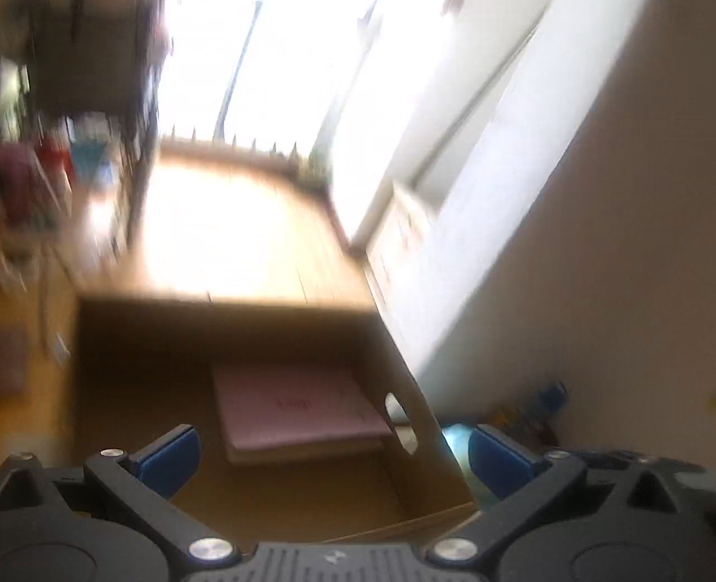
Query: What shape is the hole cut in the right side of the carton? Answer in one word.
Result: Oval
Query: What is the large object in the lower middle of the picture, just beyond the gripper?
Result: An open cardboard box
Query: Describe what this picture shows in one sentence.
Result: A gripper with blue-padded fingers is held over an open cardboard box with a flat pink item inside, in a room with a wooden floor and bright light at the far end.
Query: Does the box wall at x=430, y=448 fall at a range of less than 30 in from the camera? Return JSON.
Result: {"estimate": true}
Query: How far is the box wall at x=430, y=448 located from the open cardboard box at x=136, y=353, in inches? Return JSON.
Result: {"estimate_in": 13.9}
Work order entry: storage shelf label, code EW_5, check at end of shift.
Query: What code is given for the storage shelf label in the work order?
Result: EW_5
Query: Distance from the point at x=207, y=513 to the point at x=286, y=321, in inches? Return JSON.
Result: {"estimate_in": 9.4}
